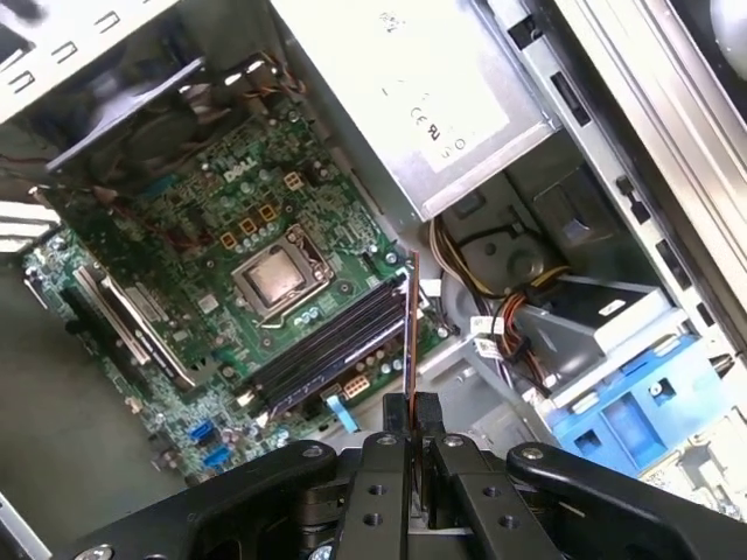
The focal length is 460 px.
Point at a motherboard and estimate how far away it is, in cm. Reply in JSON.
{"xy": [231, 292], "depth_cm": 36.2}
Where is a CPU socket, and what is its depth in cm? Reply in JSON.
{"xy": [288, 271], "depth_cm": 35.8}
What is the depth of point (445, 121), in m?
0.22
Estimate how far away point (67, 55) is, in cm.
19.4
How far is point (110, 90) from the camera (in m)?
0.21
